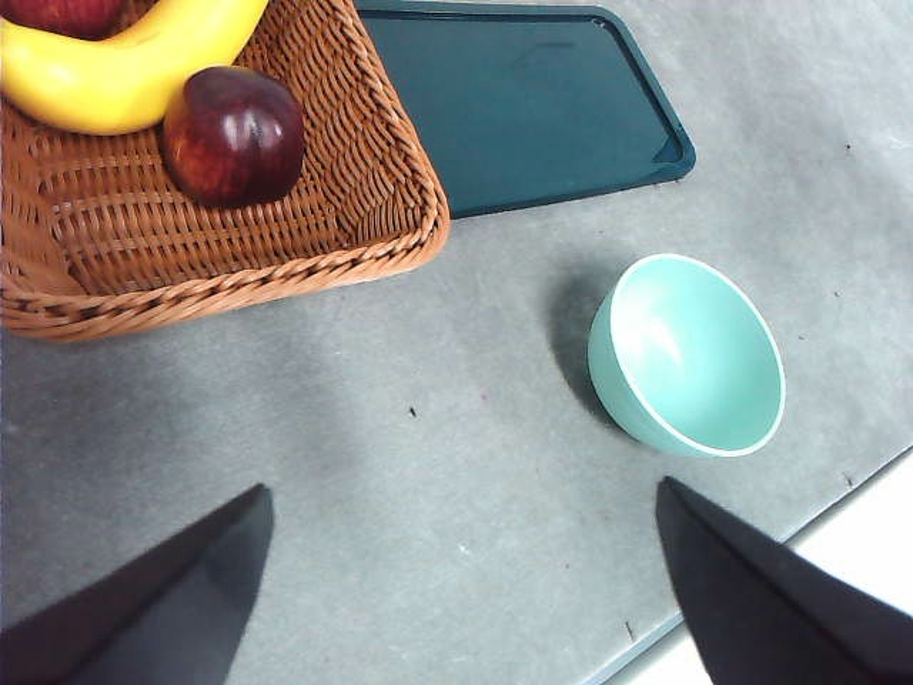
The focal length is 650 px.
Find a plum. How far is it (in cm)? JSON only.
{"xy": [231, 136], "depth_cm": 27.6}
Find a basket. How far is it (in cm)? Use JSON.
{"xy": [387, 214], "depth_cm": 32.6}
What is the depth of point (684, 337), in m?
0.434
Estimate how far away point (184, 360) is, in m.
0.296
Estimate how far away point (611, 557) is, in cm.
35.0
